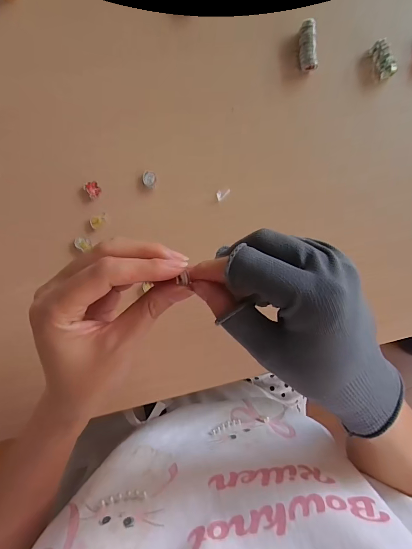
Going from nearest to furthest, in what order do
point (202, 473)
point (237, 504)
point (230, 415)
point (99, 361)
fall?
point (99, 361), point (237, 504), point (202, 473), point (230, 415)

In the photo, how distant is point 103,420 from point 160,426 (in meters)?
0.111

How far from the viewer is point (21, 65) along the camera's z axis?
29.0cm

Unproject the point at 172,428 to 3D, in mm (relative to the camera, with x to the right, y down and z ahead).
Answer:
(-32, 147, 311)

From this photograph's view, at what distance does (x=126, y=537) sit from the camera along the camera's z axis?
202mm

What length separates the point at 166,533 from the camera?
0.672 feet

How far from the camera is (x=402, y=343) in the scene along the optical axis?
1.030 meters

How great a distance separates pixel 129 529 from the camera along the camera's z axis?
0.674 ft

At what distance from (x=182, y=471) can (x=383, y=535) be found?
13.7cm

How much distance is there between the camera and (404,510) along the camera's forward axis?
0.820 feet

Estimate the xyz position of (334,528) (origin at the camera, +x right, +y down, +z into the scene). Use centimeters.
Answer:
(7.8, 15.3, 19.7)

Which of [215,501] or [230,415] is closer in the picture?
[215,501]

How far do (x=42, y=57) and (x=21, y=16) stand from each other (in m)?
0.035

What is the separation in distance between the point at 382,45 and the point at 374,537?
1.328 feet

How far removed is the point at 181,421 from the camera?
12.73 inches

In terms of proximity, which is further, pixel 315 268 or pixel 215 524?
pixel 215 524

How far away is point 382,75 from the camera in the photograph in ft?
1.079

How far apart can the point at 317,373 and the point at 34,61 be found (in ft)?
1.124

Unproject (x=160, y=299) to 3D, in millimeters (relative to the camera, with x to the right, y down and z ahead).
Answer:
(-27, 15, 196)

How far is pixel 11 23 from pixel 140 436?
0.382m

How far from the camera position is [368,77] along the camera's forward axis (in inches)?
13.00

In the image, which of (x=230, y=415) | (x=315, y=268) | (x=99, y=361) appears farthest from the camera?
(x=230, y=415)

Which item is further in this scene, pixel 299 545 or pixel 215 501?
pixel 215 501
